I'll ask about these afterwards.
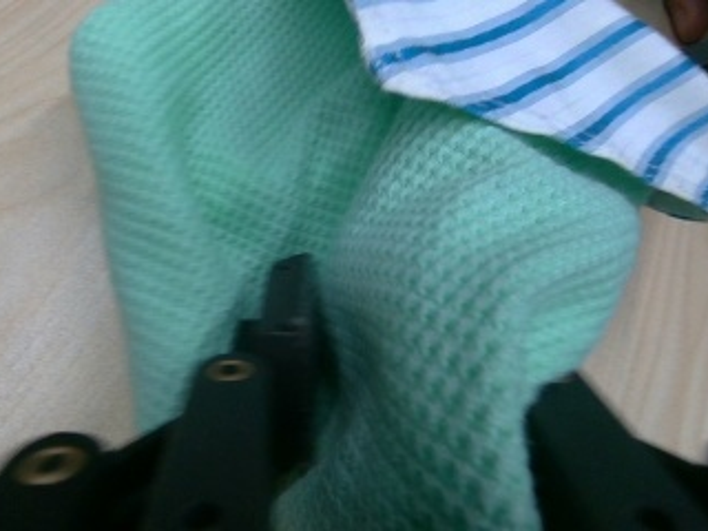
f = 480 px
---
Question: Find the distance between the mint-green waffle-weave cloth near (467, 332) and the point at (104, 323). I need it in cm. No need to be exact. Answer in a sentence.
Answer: Taking depth into account, the mint-green waffle-weave cloth near (467, 332) and the point at (104, 323) are 8 cm apart.

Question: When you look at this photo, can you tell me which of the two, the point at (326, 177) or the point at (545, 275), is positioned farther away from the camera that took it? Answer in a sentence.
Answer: Between the point at (326, 177) and the point at (545, 275), the greater distance from the camera belongs to the point at (326, 177).

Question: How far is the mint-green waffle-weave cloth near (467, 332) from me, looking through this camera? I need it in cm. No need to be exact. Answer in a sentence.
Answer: The estimated depth of the mint-green waffle-weave cloth near (467, 332) from the camera is 7 cm.

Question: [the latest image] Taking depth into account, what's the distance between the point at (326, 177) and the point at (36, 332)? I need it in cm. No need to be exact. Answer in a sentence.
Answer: From the point at (326, 177) to the point at (36, 332) it is 7 cm.

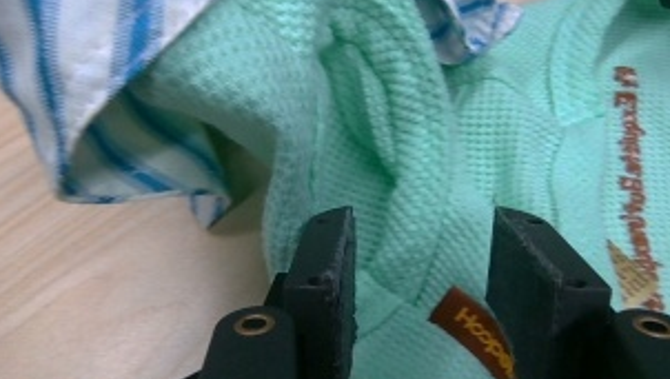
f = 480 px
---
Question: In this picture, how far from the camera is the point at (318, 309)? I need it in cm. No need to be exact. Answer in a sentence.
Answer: The point at (318, 309) sits 7 cm from the camera.

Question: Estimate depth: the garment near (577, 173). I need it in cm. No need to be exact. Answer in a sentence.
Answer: The photo places the garment near (577, 173) at a depth of 15 cm.

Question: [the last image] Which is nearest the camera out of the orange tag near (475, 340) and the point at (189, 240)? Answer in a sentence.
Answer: Depth-wise, of the orange tag near (475, 340) and the point at (189, 240), the nearer is the orange tag near (475, 340).

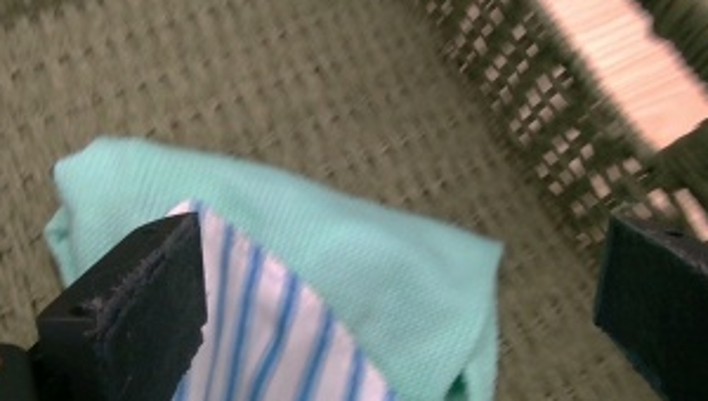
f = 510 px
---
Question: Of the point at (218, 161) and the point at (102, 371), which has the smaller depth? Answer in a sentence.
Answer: Comparing how far the point at (218, 161) and the point at (102, 371) are from the camera, the nearer is the point at (102, 371).

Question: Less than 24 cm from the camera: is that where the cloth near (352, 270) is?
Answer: yes

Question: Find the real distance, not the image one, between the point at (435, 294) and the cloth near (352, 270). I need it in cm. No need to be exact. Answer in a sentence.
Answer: Measured in 3D, the distance from the point at (435, 294) to the cloth near (352, 270) is 3 cm.

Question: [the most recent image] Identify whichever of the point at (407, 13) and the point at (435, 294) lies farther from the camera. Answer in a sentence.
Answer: Checking the point at (407, 13) against the point at (435, 294), the farther from the camera turns out to be the point at (407, 13).

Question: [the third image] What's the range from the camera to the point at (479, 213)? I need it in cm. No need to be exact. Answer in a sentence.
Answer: The camera's distance to the point at (479, 213) comes out to 22 cm.

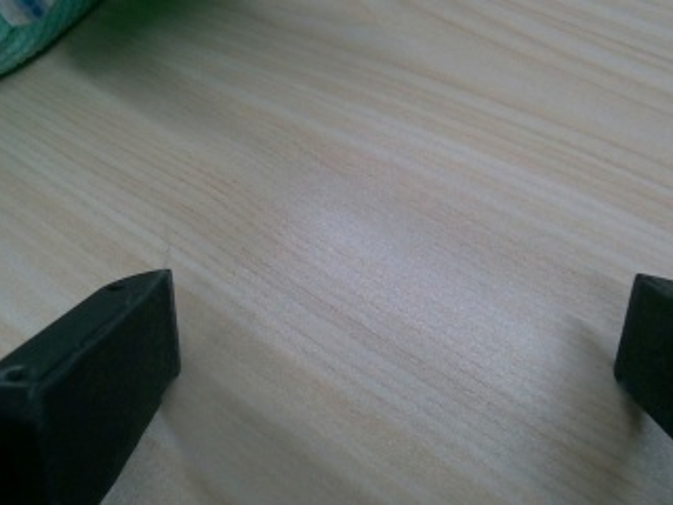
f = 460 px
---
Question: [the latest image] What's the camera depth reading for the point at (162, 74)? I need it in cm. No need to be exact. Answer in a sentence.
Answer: The point at (162, 74) lies at roughly 14 cm from the camera.

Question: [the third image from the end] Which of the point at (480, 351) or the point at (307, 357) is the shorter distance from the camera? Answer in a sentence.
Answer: Checking the point at (480, 351) against the point at (307, 357), the one with less depth is the point at (307, 357).

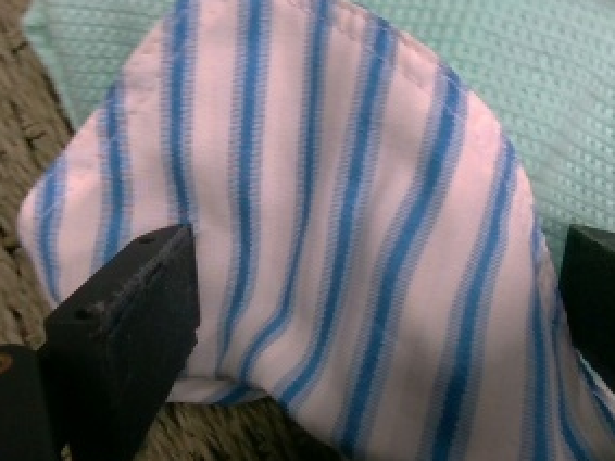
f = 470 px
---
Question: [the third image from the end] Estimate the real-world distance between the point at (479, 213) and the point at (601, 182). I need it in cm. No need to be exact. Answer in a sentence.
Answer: The straight-line distance between the point at (479, 213) and the point at (601, 182) is 5 cm.

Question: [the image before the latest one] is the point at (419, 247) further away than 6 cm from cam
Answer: yes

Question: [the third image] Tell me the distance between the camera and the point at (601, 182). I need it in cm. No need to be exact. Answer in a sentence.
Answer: The range from the camera to the point at (601, 182) is 19 cm.

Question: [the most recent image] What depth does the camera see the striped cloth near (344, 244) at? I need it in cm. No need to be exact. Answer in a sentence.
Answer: In camera coordinates, the striped cloth near (344, 244) has a depth of 8 cm.

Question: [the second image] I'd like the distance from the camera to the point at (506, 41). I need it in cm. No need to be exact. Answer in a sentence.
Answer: The depth of the point at (506, 41) is 17 cm.

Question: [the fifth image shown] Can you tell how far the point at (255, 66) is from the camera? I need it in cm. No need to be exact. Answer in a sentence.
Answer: The photo places the point at (255, 66) at a depth of 8 cm.

